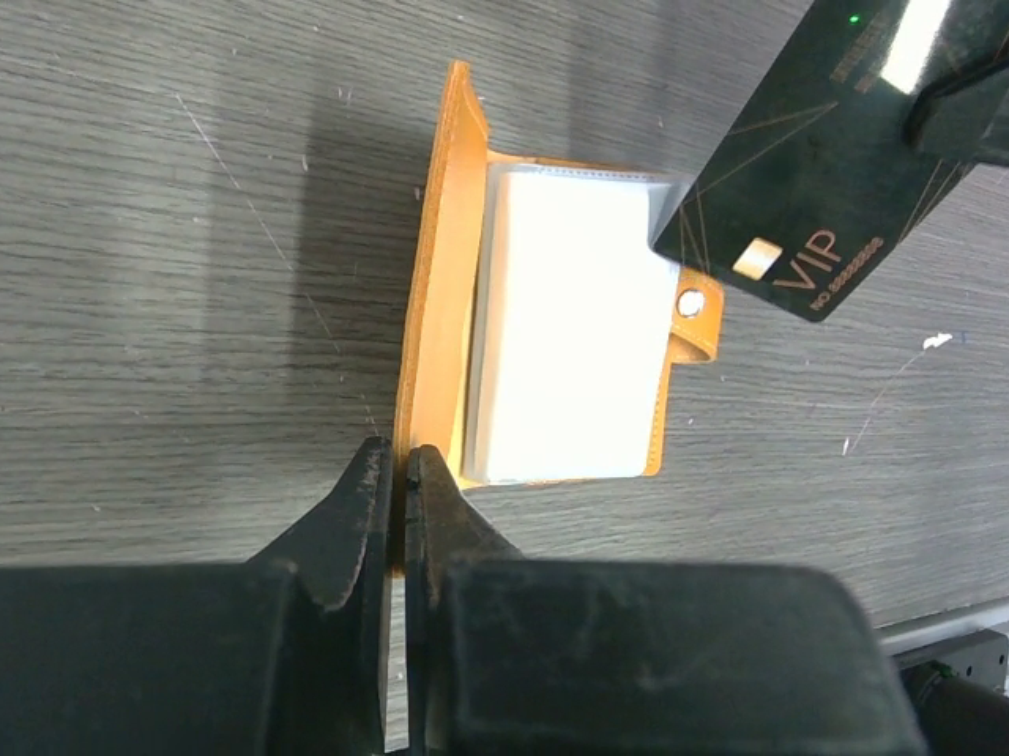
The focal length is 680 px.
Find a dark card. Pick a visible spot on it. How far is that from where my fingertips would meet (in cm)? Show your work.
Where the fingertips would meet: pixel (395, 464), depth ≈ 14.9 cm
Dark card: pixel (812, 192), depth ≈ 17.4 cm
Forward = object depth - fingertip depth = 17.4 - 14.9 = 2.5 cm
Right of the fingertips ≈ 10.7 cm
Down from the fingertips ≈ -6.7 cm
Distance = sqrt(forward^2 + right^2 + down^2) = sqrt(2.5^2 + 10.7^2 + (-6.7)^2) = 12.9 cm
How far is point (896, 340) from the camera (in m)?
0.33
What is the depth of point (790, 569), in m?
0.04
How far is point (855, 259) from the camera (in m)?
0.18
